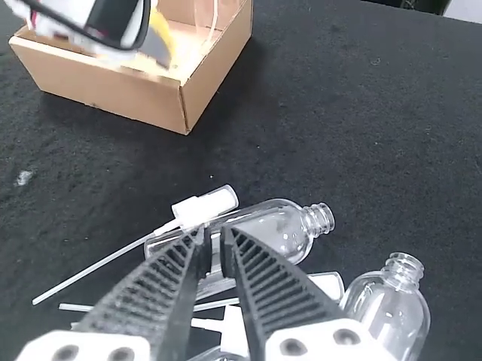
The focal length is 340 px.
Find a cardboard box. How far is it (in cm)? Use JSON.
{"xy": [139, 90], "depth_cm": 25.6}
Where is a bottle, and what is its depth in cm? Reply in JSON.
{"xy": [384, 298], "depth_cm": 17.3}
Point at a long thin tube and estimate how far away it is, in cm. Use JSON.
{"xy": [131, 246], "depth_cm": 22.3}
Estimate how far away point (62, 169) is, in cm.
25.6
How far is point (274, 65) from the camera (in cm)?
31.3
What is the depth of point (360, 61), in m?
0.32
